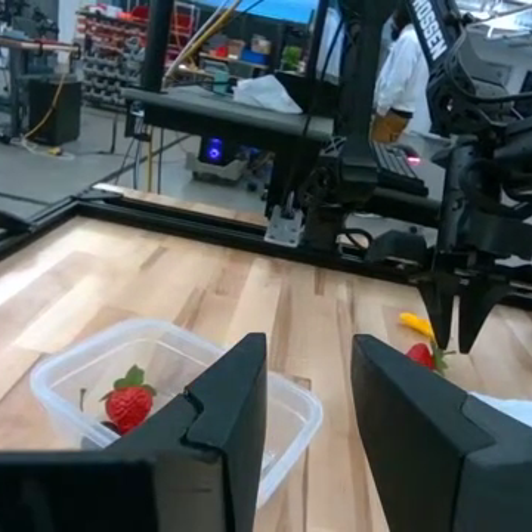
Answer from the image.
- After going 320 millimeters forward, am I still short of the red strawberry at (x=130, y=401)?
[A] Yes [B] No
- B
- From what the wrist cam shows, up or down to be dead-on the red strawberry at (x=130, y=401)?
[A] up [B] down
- B
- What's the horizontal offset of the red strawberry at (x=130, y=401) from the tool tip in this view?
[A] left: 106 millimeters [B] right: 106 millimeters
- A
